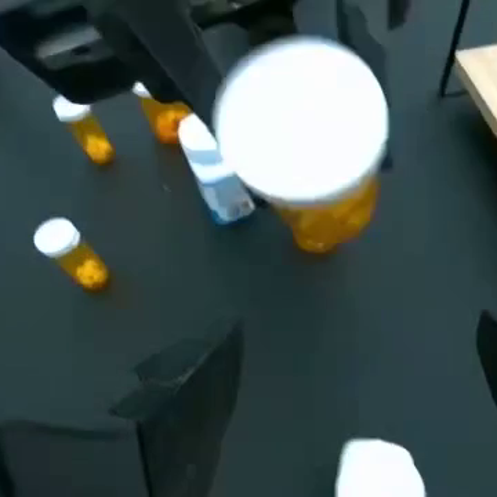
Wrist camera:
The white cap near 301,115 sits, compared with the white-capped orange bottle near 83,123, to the right in the photo.
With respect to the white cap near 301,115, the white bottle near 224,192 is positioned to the left in the frame.
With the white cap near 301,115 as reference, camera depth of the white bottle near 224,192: farther.
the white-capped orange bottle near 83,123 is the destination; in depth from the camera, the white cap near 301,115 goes farther
